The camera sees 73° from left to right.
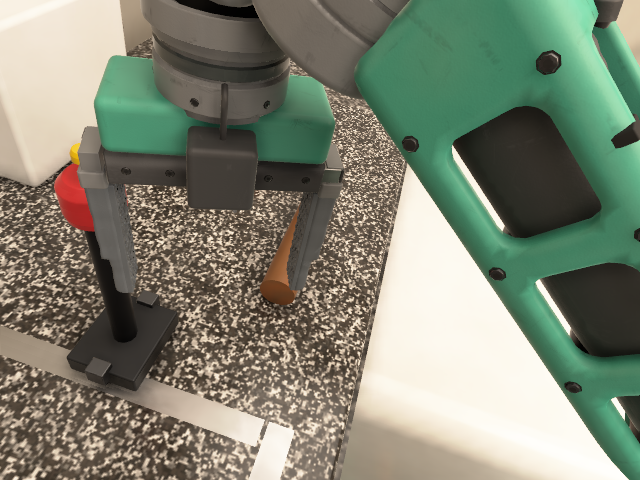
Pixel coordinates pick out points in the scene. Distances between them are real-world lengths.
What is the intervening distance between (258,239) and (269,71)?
0.581m

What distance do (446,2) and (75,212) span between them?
0.356 metres

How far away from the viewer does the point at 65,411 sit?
0.510 meters

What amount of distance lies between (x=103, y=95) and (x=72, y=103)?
0.675 m

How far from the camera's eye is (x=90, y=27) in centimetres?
73.3

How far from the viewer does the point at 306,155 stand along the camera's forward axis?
0.226 metres

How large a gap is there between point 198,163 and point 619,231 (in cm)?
16.0

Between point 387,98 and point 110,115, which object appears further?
point 110,115

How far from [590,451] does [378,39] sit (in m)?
0.771

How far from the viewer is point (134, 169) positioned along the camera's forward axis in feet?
0.709

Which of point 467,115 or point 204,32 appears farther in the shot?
point 204,32

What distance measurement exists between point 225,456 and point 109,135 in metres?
0.434

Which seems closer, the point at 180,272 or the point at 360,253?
the point at 180,272

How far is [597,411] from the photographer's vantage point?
0.165 m

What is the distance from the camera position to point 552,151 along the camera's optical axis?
13.2 cm

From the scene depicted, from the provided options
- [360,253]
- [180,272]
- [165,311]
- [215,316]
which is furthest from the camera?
[360,253]

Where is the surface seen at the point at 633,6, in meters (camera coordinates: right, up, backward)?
(1.109, 0.826, -1.533)

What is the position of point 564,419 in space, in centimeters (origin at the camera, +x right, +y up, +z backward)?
(39.2, -28.7, -69.4)

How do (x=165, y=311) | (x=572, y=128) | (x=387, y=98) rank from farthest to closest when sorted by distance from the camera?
(x=165, y=311), (x=387, y=98), (x=572, y=128)

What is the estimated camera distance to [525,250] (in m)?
0.143

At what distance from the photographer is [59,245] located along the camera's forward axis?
0.669 meters

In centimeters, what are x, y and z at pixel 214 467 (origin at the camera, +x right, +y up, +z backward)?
(-12.2, -26.3, -50.0)

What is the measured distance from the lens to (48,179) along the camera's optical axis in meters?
0.760
